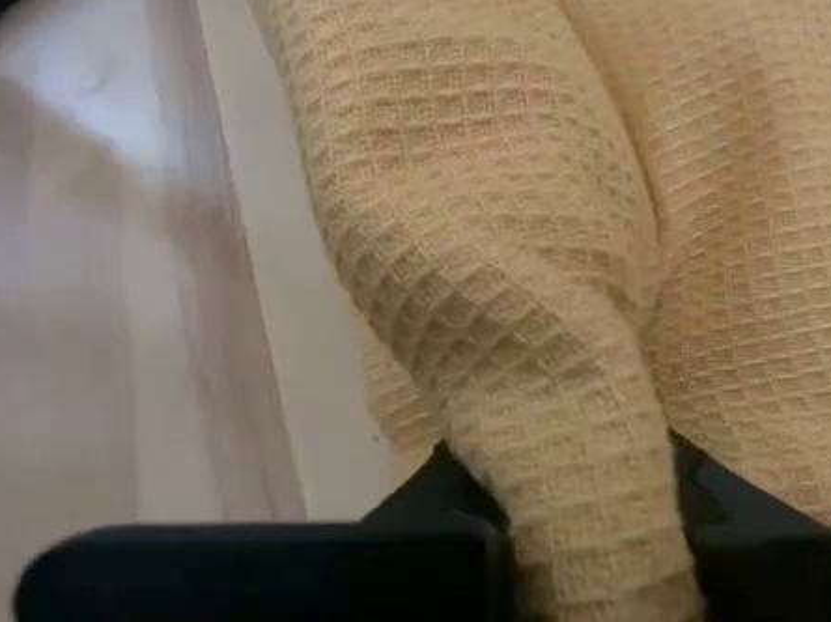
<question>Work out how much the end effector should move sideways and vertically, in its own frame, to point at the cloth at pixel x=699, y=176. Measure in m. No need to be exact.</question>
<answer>0.03 to the right, 0.04 up</answer>
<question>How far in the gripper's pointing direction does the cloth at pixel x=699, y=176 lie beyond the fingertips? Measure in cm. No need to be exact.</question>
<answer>2</answer>
